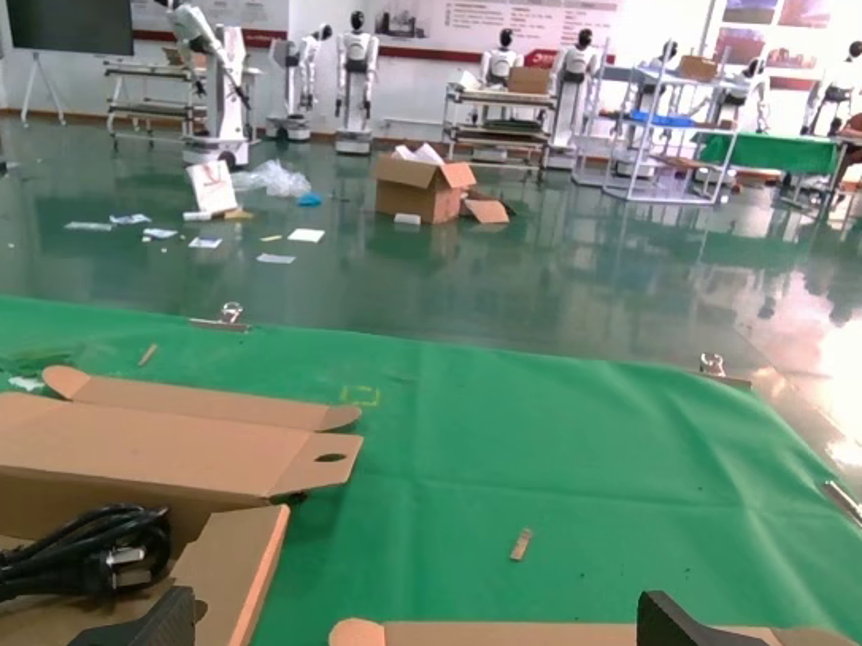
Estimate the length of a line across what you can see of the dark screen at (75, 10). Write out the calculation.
Physical span ≈ 97.5 cm
Endpoints: (6, 7), (131, 14)
Apparent span = √((131 − 6)² + (14 − 7)²) = 125 px
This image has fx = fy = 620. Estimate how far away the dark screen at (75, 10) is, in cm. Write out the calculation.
Depth = focal length × physical span ÷ apparent span = 620 × 97.5 ÷ 125 = 483.6 cm
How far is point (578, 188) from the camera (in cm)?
456.9
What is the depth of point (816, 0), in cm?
423.0
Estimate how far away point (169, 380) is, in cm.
62.3
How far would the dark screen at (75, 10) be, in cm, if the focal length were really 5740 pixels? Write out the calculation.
Depth = focal length × physical span ÷ apparent span = 5740 × 97.5 ÷ 125 = 4477.2 cm
